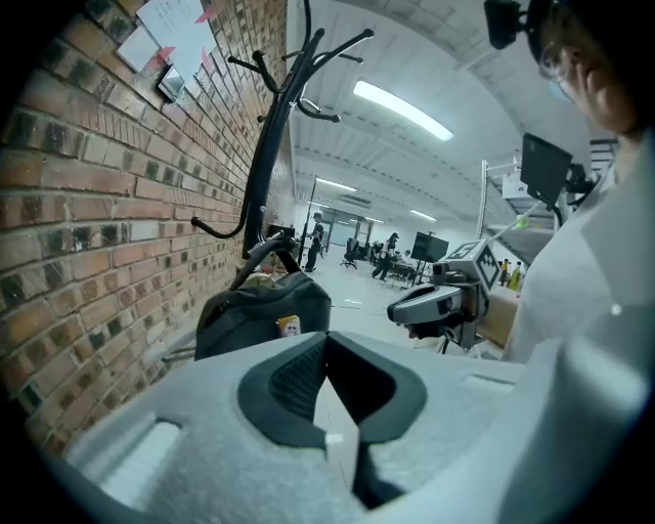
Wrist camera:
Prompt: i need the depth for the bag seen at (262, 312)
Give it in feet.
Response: 0.7

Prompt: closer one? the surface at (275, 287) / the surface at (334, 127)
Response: surface at (275, 287)

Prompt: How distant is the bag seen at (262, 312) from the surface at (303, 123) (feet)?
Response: 10.9

